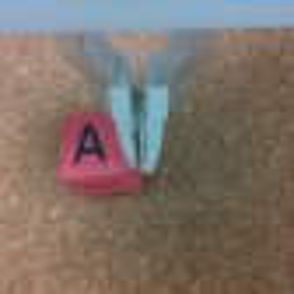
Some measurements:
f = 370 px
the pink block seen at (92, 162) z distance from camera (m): 0.172
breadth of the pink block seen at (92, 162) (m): 0.030
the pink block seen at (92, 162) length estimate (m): 0.043
